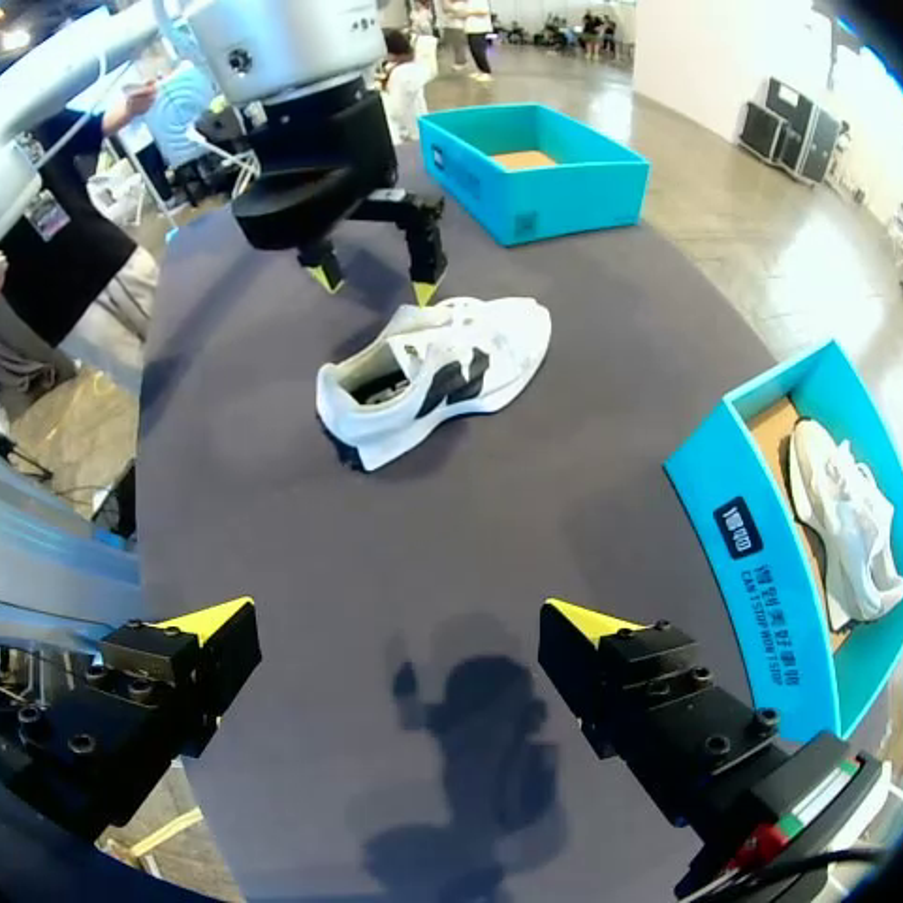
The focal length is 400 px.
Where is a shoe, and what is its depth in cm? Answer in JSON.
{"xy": [429, 377], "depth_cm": 36.7}
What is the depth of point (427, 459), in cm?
42.7
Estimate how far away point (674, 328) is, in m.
0.445
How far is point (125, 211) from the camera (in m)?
2.922
